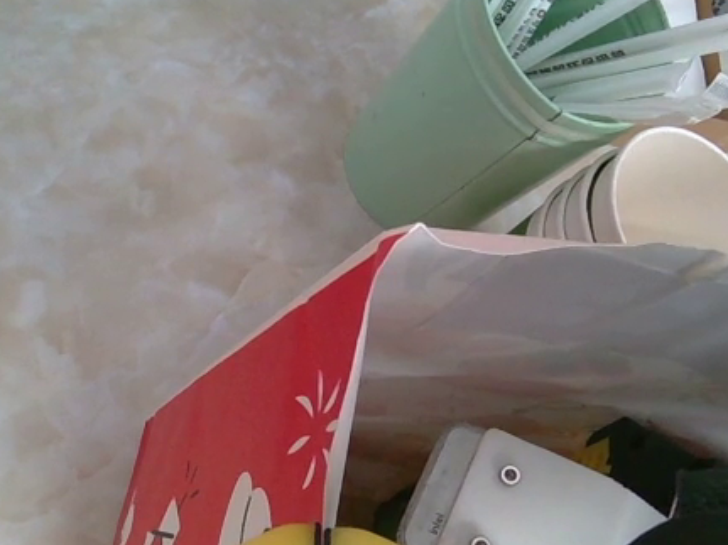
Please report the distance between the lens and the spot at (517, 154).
31.8 centimeters
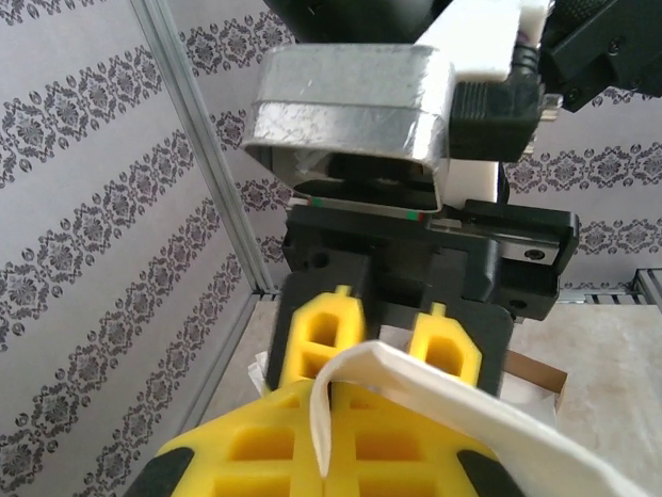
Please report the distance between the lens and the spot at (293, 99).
8.5 centimeters
